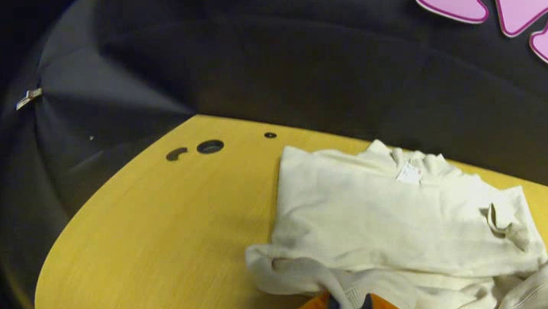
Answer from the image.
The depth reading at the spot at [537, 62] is 18.9 centimeters.
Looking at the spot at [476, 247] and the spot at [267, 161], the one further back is the spot at [267, 161].
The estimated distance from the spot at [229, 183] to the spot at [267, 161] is 8.1 centimeters.
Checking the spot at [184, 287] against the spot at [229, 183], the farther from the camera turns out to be the spot at [229, 183].
